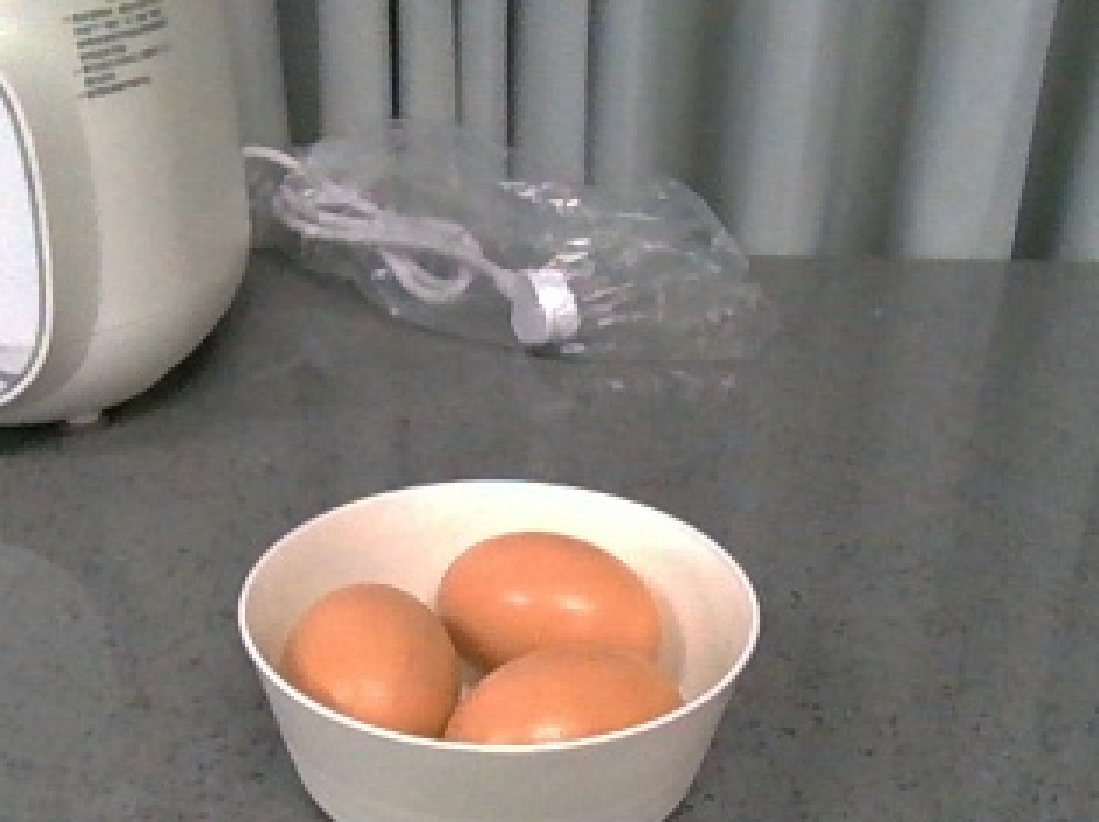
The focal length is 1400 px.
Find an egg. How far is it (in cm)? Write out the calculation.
Position in the image: (561, 694)
Edge pixels: (456, 711), (666, 676)
Span in the image = sqrt((666 - 456)^2 + (711 - 676)^2) = 213 px
True span: about 4.7 cm
Distance = focal length * true span / span in the image = 1400 * 4.7 / 213 = 30.9 cm
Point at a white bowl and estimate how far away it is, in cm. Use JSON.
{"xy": [467, 809], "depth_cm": 28.6}
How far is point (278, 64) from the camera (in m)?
0.688
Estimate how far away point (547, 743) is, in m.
0.274
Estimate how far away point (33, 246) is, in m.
0.446
